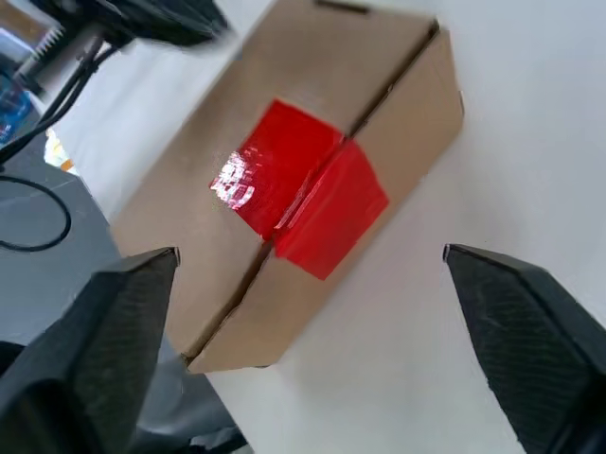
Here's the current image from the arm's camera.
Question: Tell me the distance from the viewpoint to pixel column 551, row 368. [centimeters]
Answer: 6.1 cm

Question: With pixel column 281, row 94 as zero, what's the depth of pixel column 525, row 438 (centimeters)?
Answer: -8.2 cm

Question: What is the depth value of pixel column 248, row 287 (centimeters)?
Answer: 12.6 cm

